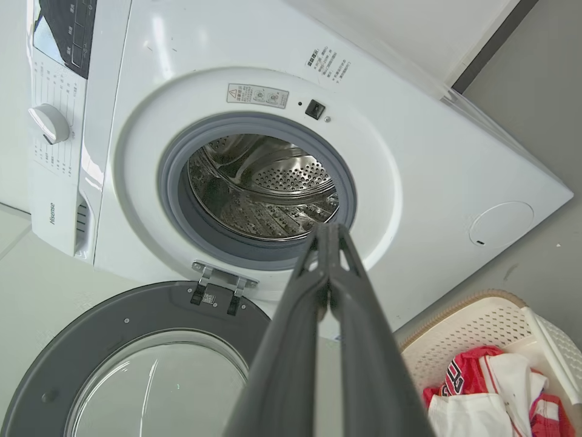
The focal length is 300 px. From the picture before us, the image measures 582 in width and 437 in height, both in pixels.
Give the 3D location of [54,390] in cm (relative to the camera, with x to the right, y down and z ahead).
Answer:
(-37.3, 27.2, 49.5)

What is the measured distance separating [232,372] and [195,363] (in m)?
0.071

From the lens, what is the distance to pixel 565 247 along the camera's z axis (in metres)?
0.463

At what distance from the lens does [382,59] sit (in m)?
0.366

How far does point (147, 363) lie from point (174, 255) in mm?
206

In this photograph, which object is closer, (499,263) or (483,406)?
(483,406)

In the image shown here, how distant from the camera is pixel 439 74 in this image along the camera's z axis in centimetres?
88.2

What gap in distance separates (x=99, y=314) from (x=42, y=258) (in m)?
0.974

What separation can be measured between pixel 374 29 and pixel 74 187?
2.713ft

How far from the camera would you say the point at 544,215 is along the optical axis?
1.578 ft

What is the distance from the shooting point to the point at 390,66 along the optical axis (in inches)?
14.11

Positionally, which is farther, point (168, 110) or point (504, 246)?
point (504, 246)

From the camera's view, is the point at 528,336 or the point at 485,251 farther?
the point at 485,251

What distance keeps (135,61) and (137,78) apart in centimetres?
2.1

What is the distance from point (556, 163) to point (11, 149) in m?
1.745

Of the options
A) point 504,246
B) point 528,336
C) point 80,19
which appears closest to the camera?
point 80,19

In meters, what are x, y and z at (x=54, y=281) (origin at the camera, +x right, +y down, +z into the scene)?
(-0.915, 0.245, 1.230)

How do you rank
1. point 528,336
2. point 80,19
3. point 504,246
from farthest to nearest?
point 504,246 → point 528,336 → point 80,19

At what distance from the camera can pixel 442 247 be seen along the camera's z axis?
0.546m

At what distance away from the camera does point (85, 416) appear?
19.58 inches

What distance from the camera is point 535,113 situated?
61.6cm

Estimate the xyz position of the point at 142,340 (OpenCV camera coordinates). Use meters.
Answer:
(-0.263, 0.216, 0.557)

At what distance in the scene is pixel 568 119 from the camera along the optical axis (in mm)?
533
